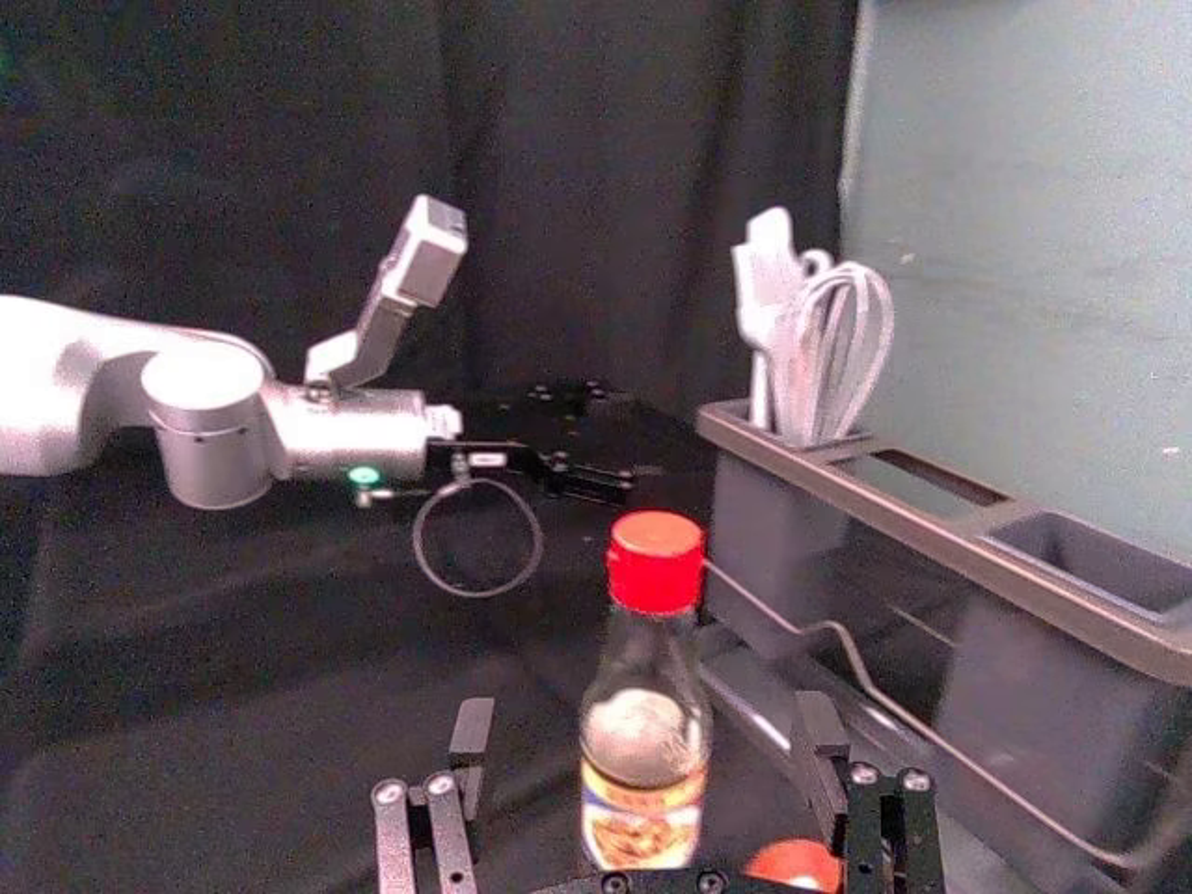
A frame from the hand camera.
Before I do anything, I need to know how wide the red cap seen at <656, 550> is. (in cm) Roughly is fine. Reply in plain English. -> The span of the red cap seen at <656, 550> from edge to edge is 3 cm.
Depth estimate for the red cap seen at <656, 550>, please. (in cm) Roughly is fine. Reply in plain English. -> The distance from the camera to the red cap seen at <656, 550> is 22 cm.
